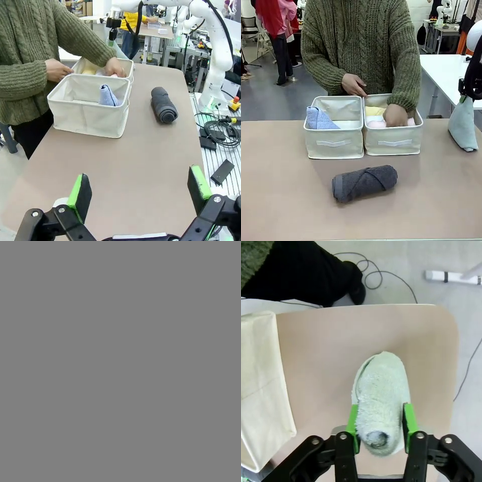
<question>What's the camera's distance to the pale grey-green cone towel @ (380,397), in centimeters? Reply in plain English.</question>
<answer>13.1cm, roughly.</answer>
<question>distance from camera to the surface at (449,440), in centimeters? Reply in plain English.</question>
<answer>The surface at (449,440) sits about 9.0cm away.</answer>
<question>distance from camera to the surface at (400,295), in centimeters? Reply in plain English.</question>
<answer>Looks like 110.4cm.</answer>
